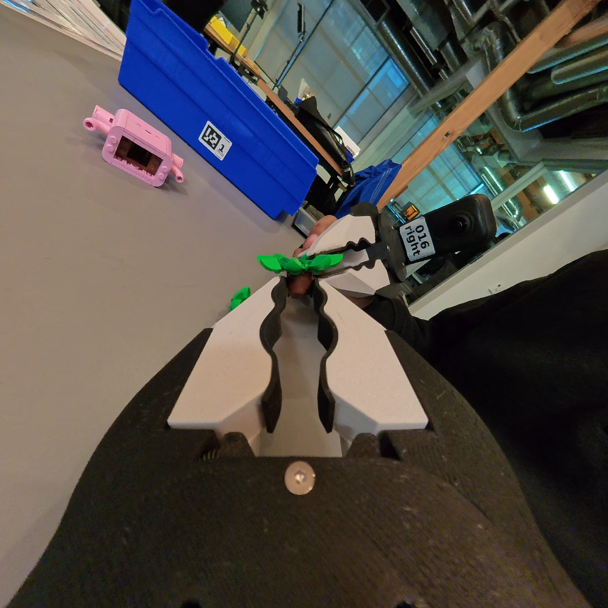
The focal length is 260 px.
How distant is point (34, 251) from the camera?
0.135 meters

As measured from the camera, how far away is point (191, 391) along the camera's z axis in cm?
7.1

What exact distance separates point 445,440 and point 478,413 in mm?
254

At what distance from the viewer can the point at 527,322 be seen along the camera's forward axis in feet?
0.904

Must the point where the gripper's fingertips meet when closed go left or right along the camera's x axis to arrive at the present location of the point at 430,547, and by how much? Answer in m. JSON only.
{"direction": "right", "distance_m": 0.021}

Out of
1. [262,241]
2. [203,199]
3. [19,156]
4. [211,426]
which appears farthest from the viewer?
[262,241]

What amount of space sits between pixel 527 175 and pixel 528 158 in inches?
16.90

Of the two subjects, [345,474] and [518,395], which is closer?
[345,474]

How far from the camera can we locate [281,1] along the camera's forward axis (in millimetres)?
4898

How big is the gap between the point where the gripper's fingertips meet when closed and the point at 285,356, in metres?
0.096

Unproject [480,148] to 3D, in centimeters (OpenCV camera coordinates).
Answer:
(329.1, -290.7, 476.4)

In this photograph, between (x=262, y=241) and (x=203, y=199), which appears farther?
(x=262, y=241)

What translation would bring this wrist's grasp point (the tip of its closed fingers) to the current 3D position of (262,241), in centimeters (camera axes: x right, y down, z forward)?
(-5.6, -7.0, 19.0)

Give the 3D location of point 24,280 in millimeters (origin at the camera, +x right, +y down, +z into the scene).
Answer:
(-136, -11, 124)

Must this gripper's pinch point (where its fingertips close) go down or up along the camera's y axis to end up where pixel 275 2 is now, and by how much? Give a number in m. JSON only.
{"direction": "up", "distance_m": 5.793}

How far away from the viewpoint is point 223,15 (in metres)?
4.145

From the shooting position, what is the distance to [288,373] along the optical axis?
214 mm

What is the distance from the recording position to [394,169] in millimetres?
1898

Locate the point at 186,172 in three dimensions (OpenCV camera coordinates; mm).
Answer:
(-145, -162, 314)

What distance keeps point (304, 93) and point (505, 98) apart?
254.6cm

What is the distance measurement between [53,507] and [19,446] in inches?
0.97

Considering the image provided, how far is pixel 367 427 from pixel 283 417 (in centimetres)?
13.0

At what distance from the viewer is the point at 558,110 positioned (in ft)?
8.589

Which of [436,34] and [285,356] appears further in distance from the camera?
[436,34]

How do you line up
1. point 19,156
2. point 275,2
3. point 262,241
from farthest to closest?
point 275,2 → point 262,241 → point 19,156

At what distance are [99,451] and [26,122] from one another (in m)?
0.261

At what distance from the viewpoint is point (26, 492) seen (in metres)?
0.086
